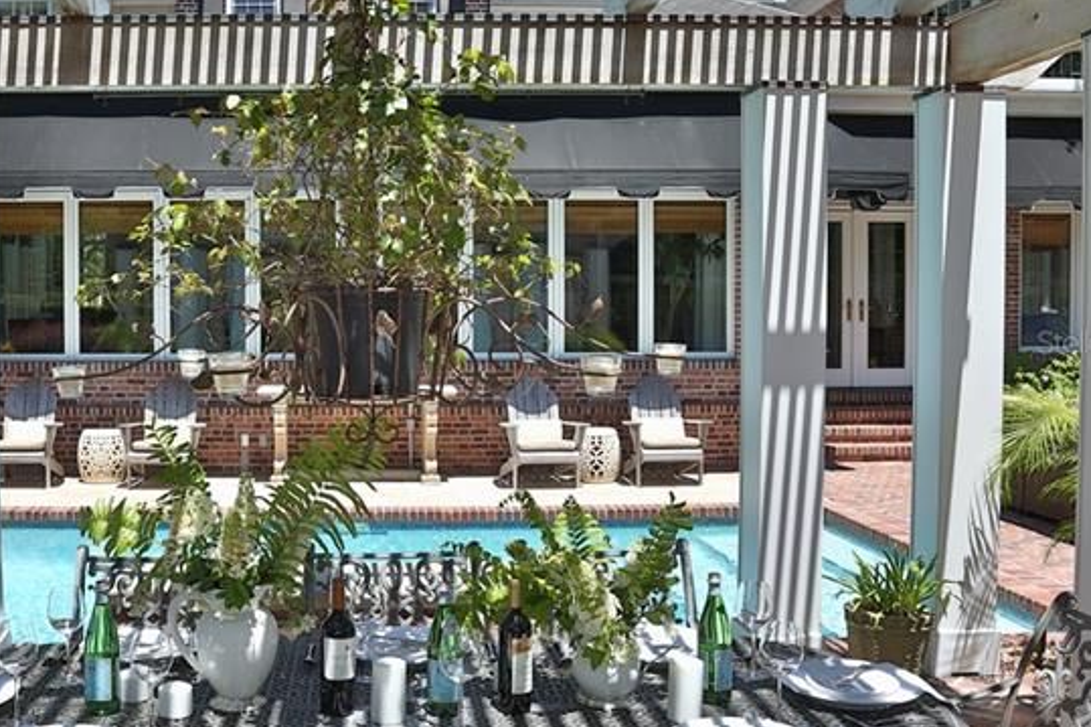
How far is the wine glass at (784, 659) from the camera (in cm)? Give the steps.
Edges: (776, 625), (776, 691)
True span ~ 18.8 cm
Span in pixels = 691 - 625 = 66 px
Focal length ~ 1290 px
Distance from the camera = focal length * true span / span in pixels = 1290 * 18.8 / 66 = 367.5 cm
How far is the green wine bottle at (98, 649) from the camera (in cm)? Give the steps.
Edges: (101, 586), (100, 714)
True span ~ 34.3 cm
Span in pixels = sqrt((101 - 100)**2 + (714 - 586)**2) = 128 px
Distance from the camera = focal length * true span / span in pixels = 1290 * 34.3 / 128 = 345.7 cm
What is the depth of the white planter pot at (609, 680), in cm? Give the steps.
Edges: (570, 672), (640, 672)
True span ~ 18.8 cm
Span in pixels = 640 - 570 = 70 px
Distance from the camera = focal length * true span / span in pixels = 1290 * 18.8 / 70 = 346.5 cm
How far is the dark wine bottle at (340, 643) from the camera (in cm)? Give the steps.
Edges: (340, 570), (336, 718)
True span ~ 39.0 cm
Span in pixels = sqrt((340 - 336)**2 + (718 - 570)**2) = 148 px
Distance from the camera = focal length * true span / span in pixels = 1290 * 39.0 / 148 = 339.9 cm
